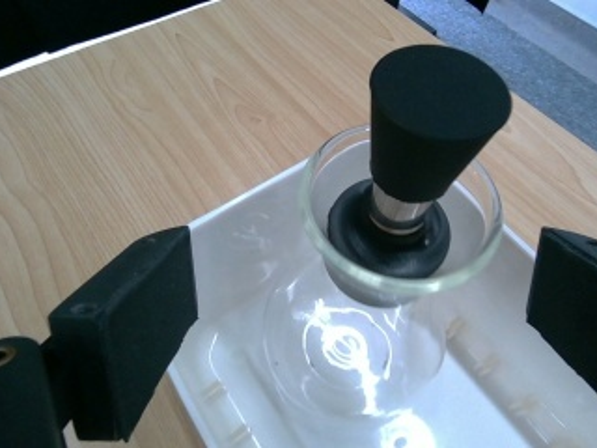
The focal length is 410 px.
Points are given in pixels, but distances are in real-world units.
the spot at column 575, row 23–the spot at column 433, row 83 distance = 171.2 centimetres
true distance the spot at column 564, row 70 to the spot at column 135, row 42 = 142.6 centimetres
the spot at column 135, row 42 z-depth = 37.4 centimetres
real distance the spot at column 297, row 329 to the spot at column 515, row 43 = 153.0 centimetres
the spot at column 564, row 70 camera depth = 128.9 centimetres
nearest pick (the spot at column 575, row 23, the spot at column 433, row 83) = the spot at column 433, row 83
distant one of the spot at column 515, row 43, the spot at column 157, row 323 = the spot at column 515, row 43
